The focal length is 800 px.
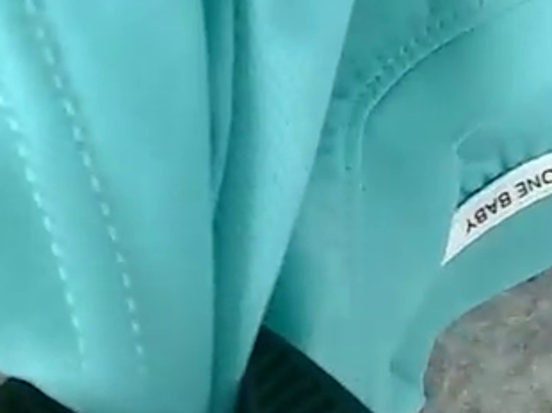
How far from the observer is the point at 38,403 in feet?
0.345

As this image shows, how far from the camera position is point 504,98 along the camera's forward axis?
17.1 centimetres

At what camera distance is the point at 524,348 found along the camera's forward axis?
0.716ft

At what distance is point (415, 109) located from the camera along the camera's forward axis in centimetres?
17.2

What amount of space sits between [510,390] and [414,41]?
109 mm

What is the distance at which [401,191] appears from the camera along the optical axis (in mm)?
177

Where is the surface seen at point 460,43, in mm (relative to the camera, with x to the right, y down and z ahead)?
(37, -33, 166)

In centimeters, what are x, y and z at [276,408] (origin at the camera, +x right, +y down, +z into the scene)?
(0.0, 2.7, 10.9)

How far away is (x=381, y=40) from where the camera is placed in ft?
0.543

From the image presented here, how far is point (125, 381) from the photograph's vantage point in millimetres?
112

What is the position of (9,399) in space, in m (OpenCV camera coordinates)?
(-0.035, 0.025, 0.104)

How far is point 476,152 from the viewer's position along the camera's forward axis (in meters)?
0.177

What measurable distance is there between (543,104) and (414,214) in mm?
35

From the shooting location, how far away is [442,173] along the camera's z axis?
177 millimetres
